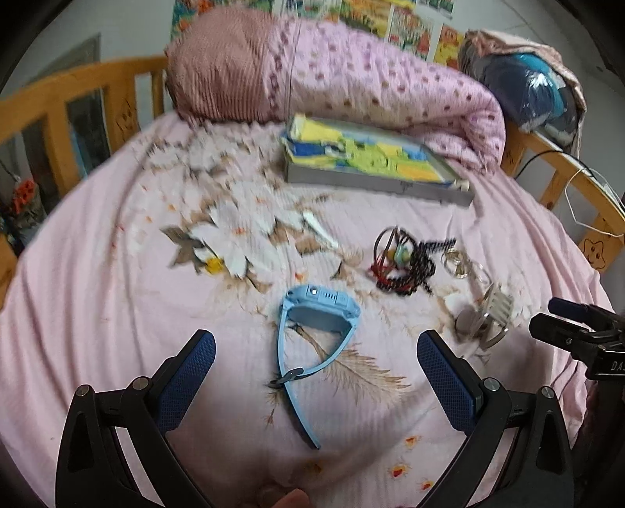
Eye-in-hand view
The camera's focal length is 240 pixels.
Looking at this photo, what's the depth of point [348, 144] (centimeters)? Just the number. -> 47.6
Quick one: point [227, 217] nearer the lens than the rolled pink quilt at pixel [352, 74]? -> yes
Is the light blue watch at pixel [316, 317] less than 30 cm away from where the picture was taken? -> yes
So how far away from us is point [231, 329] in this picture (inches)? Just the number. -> 6.6
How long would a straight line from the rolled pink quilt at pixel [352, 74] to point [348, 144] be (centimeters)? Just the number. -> 16.9
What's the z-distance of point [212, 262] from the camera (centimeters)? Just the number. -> 20.8
